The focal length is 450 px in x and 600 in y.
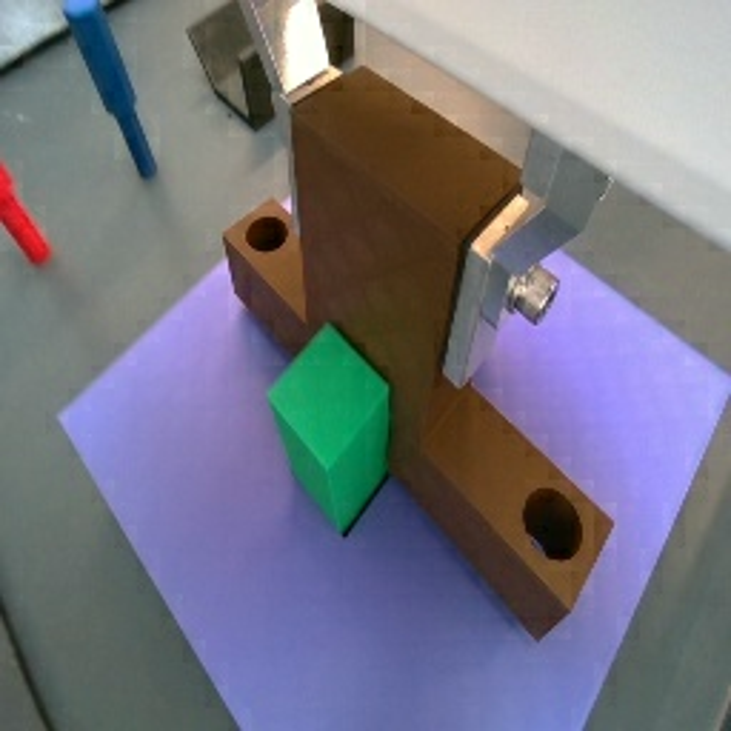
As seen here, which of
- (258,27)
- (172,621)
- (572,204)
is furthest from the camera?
(172,621)

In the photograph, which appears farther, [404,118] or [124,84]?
[124,84]

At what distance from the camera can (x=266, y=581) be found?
7.09 inches

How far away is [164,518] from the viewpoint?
7.53 inches

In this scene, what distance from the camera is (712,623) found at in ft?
0.71

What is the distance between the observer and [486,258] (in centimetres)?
10.6

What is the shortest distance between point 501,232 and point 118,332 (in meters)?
0.27

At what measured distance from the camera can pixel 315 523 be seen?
0.619 feet

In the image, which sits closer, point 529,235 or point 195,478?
point 529,235

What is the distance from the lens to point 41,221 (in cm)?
34.4

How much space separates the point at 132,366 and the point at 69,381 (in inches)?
3.78

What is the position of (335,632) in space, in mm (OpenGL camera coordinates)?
(-8, -76, -172)

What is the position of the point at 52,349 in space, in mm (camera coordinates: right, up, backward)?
(-203, 10, -295)

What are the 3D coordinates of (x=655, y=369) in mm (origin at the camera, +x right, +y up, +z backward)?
(143, 0, -213)

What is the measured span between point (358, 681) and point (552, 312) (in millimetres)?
160

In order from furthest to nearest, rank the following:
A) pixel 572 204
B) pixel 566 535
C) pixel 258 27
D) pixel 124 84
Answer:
1. pixel 124 84
2. pixel 566 535
3. pixel 258 27
4. pixel 572 204

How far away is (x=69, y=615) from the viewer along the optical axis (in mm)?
228

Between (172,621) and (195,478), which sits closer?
(195,478)

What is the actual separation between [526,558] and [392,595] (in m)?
0.06

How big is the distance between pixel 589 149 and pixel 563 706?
15.5 cm

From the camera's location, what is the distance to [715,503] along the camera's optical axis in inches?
9.44

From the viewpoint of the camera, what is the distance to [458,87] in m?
0.40

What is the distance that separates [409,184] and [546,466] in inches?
3.80
